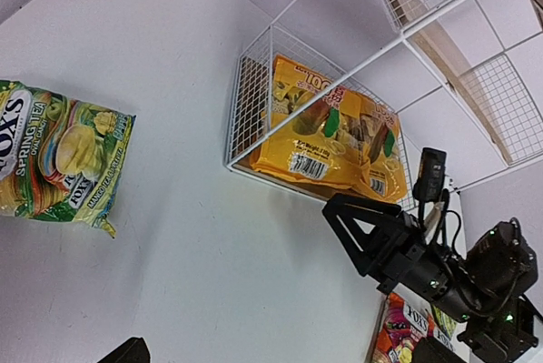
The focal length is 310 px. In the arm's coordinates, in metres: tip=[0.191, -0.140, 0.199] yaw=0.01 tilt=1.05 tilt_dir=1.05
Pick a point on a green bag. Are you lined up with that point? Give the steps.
Green bag: pixel (59, 161)
Where the gripper would land if it went straight down: (129, 328)
Error right in the image: about -0.090 m
Error up in the image: about 0.122 m
Image right, in the arm's axes = (cos(yaw), sin(yaw)) = (cos(0.01), sin(0.01)) = (1.000, 0.010)
Image up, in the arm's axes = (-sin(yaw), cos(yaw)) = (-0.010, 1.000)
Move = error right * image right + error up * image up = -0.090 * (1.000, 0.010) + 0.122 * (-0.010, 1.000) = (-0.091, 0.121) m
New position = tip + move = (0.191, -0.140) + (-0.091, 0.121) = (0.100, -0.019) m
Distance to move = sqrt((-0.091)^2 + 0.121^2) = 0.151 m
Lined up (within 0.02 m)? 0.151 >= 0.02, so no
